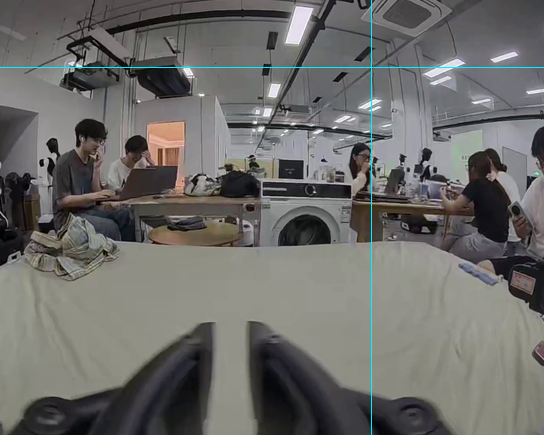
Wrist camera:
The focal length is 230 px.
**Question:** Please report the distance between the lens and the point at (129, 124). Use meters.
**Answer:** About 5.09 metres

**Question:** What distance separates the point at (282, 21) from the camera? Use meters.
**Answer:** About 4.74 metres

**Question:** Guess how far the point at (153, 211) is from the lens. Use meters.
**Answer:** About 1.38 metres

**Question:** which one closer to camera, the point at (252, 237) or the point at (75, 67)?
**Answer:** The point at (252, 237)

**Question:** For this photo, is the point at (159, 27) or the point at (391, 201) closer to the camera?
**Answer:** The point at (391, 201)

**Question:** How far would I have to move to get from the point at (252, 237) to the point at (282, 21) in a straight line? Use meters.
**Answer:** About 6.18 metres

